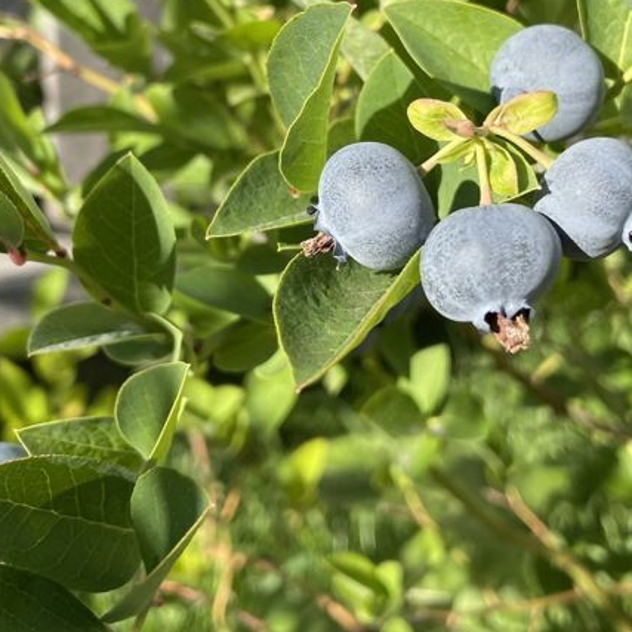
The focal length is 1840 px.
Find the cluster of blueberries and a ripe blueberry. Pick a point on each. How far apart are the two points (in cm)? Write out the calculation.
Cluster of blueberries: pixel (493, 234), depth ≈ 19.7 cm
Ripe blueberry: pixel (490, 268), depth ≈ 19.6 cm
Gap across the image ≈ 0.4 cm
Depth gap = 19.7 − 19.6 = 0.1 cm
Straight-line distance = √(gap across the image² + depth gap²) = √(0.4² + 0.1²) = 0.4 cm
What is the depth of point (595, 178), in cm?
20.5
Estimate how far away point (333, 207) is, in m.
0.203
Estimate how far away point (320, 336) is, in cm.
20.9
